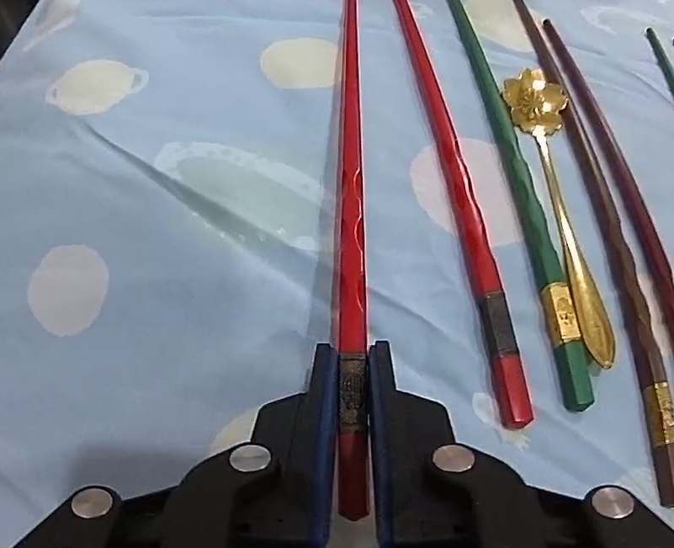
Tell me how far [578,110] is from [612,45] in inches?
2.57

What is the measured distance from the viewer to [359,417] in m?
0.12

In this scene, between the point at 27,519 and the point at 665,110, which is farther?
the point at 665,110

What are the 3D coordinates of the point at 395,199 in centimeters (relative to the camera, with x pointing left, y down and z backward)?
(-2.0, -2.5, -17.0)

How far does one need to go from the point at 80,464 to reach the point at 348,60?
0.583 ft

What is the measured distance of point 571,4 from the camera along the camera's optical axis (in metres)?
0.23

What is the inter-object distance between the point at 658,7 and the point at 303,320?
0.29 meters

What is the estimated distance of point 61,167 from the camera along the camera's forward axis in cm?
17.1

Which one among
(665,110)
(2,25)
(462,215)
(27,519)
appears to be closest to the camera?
(27,519)

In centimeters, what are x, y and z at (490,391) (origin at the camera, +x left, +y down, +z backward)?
(-4.4, 3.4, -14.2)

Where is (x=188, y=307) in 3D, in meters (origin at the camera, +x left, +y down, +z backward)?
(0.044, 0.010, -0.149)

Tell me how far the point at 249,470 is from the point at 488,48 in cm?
20.6

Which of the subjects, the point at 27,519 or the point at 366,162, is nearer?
the point at 27,519

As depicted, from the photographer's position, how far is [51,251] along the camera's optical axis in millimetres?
155

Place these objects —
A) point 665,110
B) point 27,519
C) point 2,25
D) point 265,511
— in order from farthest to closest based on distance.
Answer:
point 2,25, point 665,110, point 27,519, point 265,511

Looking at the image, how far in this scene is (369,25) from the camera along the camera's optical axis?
21.3cm

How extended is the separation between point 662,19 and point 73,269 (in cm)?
32.9

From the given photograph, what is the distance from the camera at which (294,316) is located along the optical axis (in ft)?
0.49

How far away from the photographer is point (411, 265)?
6.26 inches

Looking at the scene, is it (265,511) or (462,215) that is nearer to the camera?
(265,511)

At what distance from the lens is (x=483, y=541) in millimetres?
57

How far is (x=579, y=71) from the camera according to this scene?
0.683ft

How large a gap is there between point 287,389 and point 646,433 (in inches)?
4.36
